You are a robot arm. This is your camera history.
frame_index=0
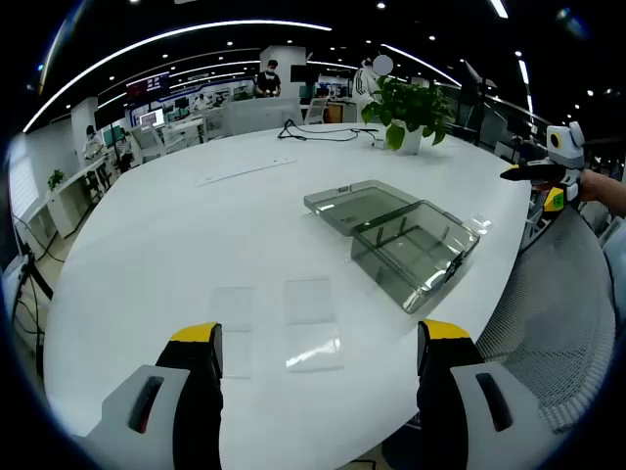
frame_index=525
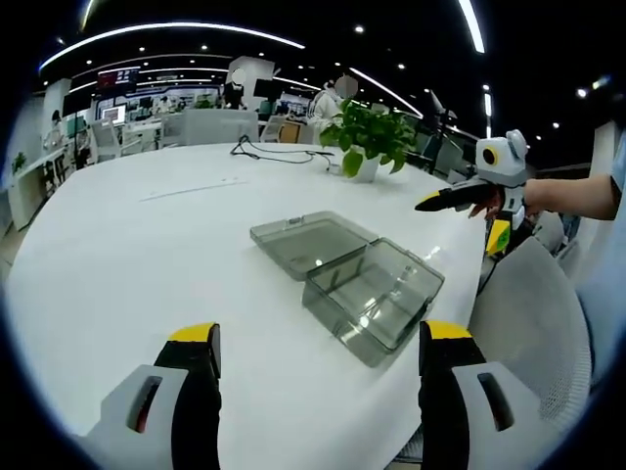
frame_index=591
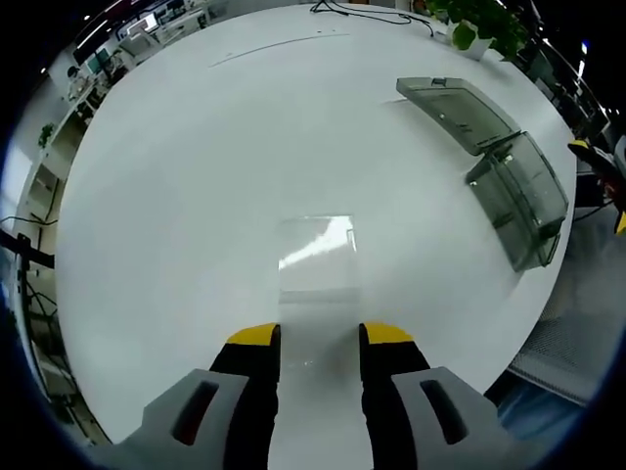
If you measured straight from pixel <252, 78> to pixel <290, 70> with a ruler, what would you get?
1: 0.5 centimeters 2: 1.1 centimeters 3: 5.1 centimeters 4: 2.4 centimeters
3
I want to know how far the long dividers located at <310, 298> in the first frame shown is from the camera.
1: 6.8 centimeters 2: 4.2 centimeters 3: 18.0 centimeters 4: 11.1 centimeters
3
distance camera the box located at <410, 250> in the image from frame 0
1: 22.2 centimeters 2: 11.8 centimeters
1
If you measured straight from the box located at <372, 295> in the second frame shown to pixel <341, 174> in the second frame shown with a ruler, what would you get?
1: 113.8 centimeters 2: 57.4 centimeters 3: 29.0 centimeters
2
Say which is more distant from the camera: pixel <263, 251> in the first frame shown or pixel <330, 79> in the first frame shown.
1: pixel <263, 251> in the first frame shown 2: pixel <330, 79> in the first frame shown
2
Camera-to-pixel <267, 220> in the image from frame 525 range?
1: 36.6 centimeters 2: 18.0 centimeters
1
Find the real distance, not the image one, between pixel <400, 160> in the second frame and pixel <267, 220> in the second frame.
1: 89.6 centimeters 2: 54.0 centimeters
2
